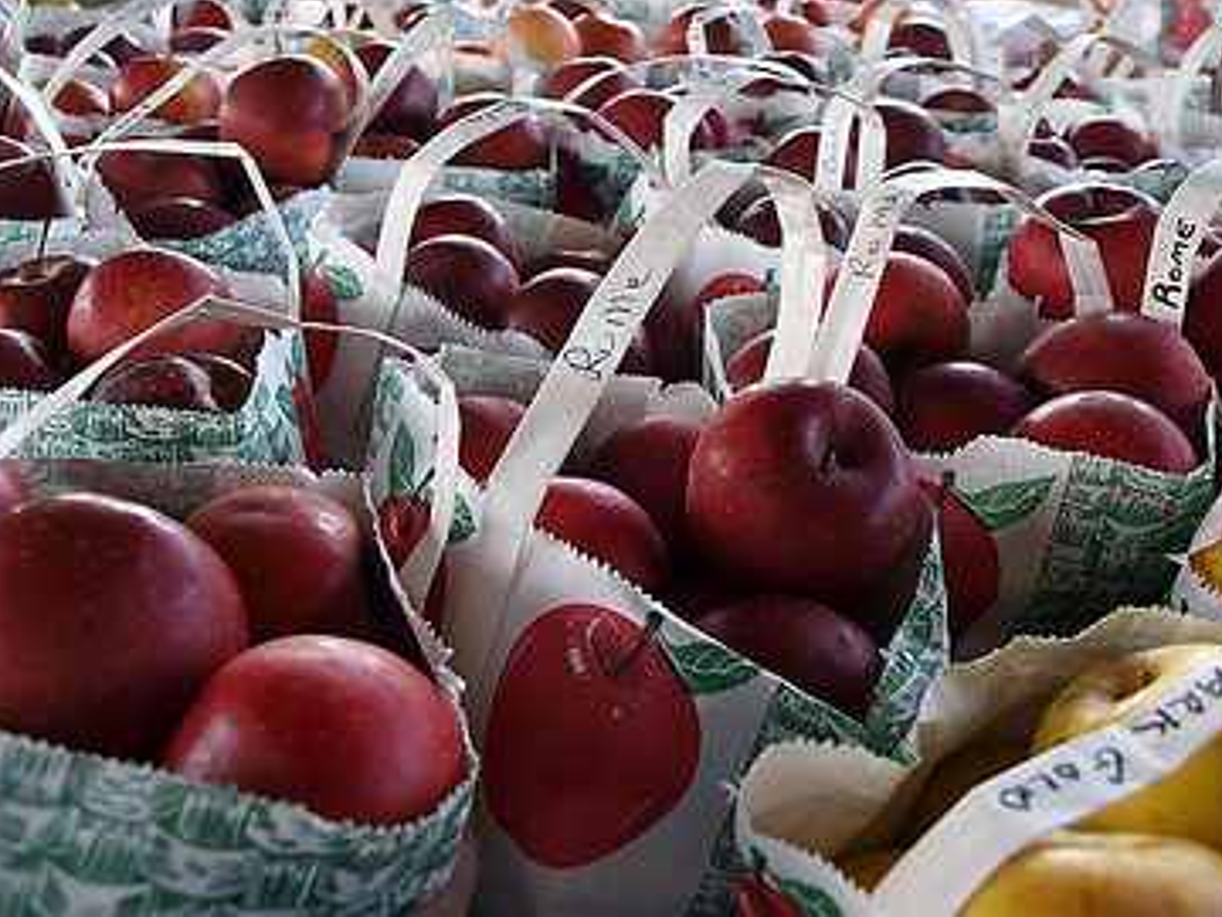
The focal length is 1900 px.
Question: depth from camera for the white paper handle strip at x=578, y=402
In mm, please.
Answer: 558 millimetres

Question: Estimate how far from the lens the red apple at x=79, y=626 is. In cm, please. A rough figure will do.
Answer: 51 centimetres

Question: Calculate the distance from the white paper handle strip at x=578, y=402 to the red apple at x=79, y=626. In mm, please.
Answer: 152 millimetres

